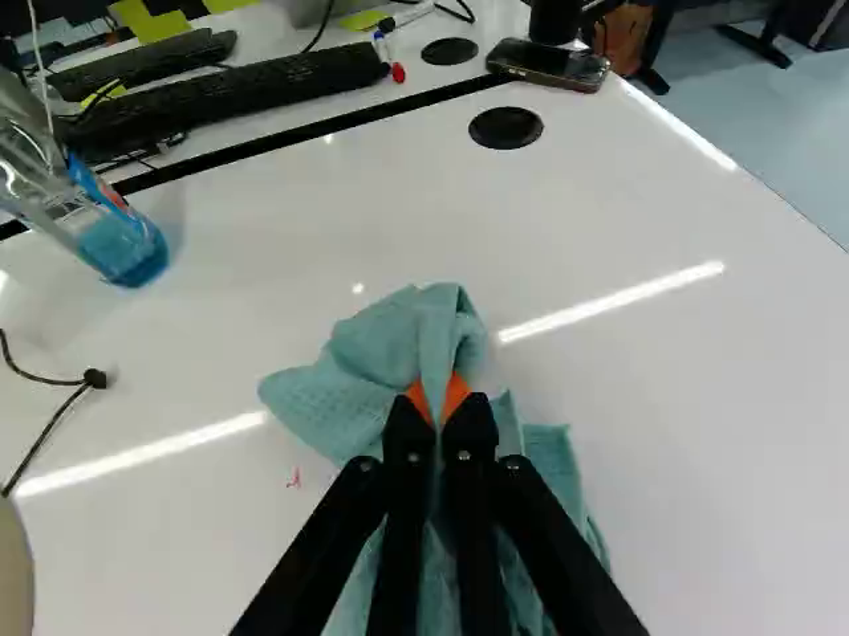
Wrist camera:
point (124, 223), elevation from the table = 0.05 meters
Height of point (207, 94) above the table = 0.03 meters
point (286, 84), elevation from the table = 0.03 meters
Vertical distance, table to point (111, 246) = 0.04 meters
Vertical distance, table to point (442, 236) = 0.00 meters
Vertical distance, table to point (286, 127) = 0.00 meters
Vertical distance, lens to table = 0.23 meters
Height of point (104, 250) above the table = 0.05 meters
